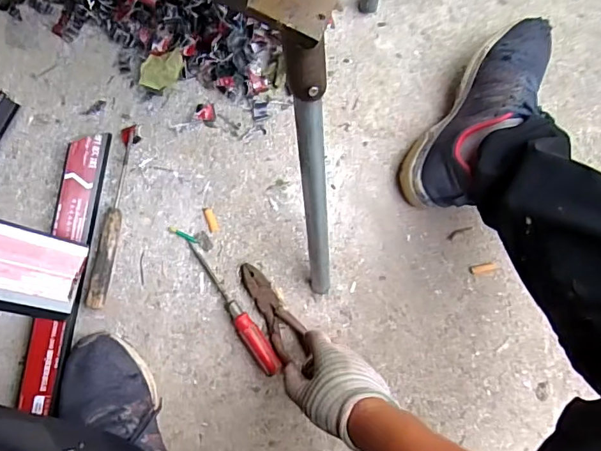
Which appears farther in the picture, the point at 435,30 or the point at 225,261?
the point at 435,30

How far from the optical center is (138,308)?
608mm

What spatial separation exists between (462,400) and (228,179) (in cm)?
44.5

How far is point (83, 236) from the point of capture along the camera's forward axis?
590mm

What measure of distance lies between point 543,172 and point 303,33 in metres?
0.319

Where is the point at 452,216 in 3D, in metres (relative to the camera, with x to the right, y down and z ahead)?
(0.215, -0.013, 0.704)

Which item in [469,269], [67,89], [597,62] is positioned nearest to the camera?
[67,89]

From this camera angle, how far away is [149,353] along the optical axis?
0.605 metres

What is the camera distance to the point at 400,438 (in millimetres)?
398

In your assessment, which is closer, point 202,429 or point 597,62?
point 202,429

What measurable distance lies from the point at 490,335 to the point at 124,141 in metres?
0.571

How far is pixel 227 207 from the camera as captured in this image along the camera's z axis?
0.640 m

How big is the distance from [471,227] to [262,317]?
32.3cm

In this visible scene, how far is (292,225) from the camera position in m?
0.657

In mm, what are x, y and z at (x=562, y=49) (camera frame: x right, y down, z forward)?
(398, -268, 764)

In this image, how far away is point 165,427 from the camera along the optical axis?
0.603 meters

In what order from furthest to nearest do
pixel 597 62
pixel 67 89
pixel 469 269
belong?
pixel 597 62 > pixel 469 269 > pixel 67 89

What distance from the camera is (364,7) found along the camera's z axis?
0.693 m

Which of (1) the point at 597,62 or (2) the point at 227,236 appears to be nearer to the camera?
(2) the point at 227,236

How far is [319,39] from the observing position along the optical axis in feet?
1.136

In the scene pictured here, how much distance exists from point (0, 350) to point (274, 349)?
34.2cm

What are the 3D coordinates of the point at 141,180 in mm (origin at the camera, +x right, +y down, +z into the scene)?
(-209, -59, 619)

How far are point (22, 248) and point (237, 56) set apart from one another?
454 millimetres
